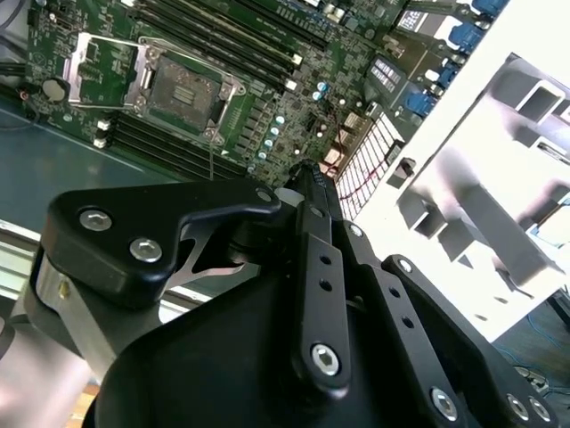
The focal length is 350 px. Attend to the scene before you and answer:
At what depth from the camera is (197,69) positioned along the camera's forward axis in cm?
32.0

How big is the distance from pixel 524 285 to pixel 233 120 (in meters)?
0.290

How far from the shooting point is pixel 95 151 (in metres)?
0.360

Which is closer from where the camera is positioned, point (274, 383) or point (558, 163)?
point (274, 383)

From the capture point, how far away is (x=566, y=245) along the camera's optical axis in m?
0.432

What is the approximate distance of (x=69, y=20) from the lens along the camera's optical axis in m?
0.304

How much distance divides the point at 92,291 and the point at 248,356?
3.6 cm

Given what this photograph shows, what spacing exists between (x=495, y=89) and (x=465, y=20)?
0.553 ft

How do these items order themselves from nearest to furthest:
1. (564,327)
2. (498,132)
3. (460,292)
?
(498,132)
(460,292)
(564,327)

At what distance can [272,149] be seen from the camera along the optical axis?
359mm

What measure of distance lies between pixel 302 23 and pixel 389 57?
83mm

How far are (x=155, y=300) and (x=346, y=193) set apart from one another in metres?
0.220

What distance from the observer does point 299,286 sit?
0.271 ft

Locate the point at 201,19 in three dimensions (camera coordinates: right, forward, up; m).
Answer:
(-0.070, 0.297, 0.163)

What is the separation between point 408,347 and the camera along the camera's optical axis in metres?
0.077

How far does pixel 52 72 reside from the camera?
328 mm

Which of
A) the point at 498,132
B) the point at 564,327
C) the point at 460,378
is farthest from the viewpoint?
the point at 564,327

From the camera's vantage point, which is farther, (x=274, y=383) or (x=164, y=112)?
(x=164, y=112)

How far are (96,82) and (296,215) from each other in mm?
301

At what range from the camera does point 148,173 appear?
0.371 meters

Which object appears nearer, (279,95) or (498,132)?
(279,95)

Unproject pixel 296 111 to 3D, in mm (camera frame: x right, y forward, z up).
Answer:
(12, 339, 95)

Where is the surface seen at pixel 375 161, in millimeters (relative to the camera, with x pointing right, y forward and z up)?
(64, 246, 34)
